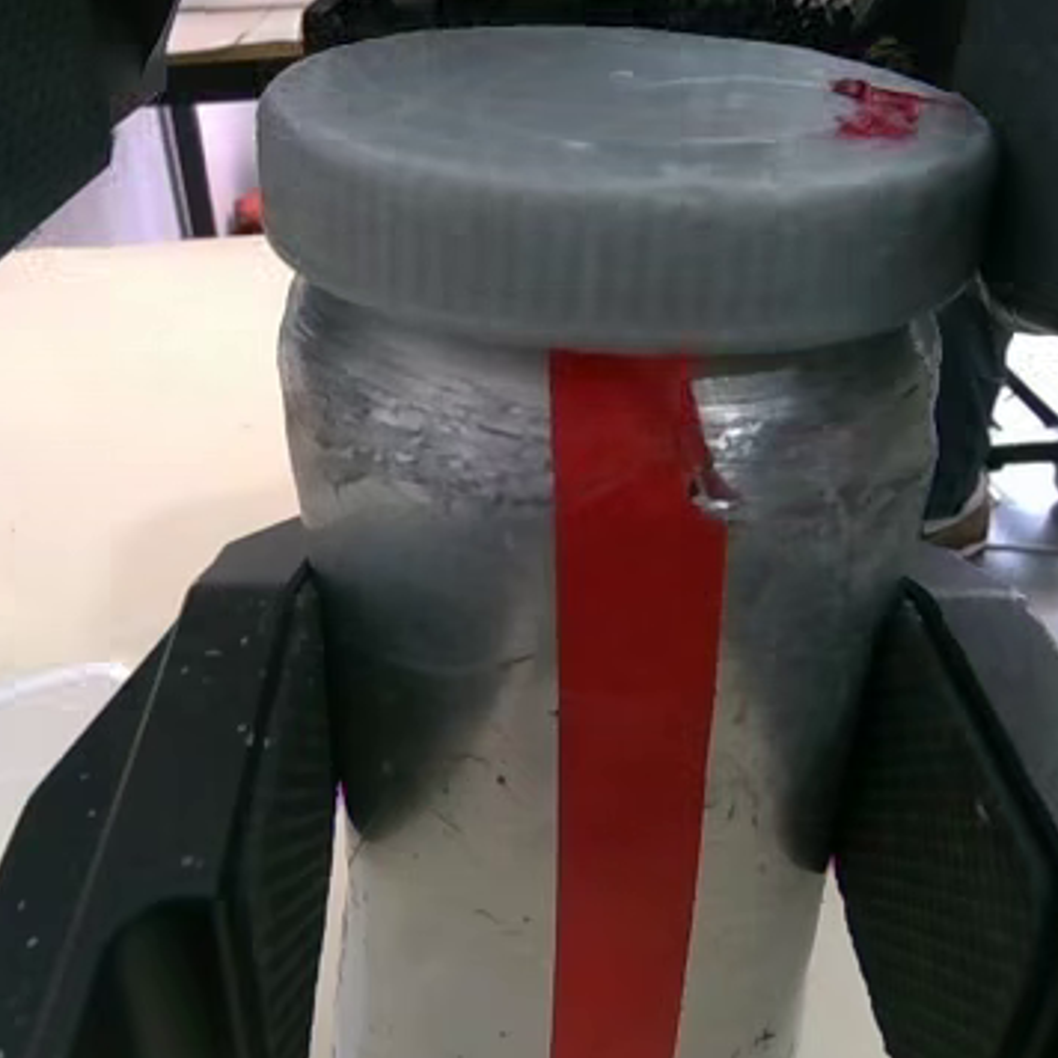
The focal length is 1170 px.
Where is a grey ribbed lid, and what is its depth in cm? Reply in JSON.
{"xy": [566, 188], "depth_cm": 6.0}
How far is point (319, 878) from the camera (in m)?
0.081
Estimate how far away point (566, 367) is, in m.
0.064
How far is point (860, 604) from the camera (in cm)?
7.4
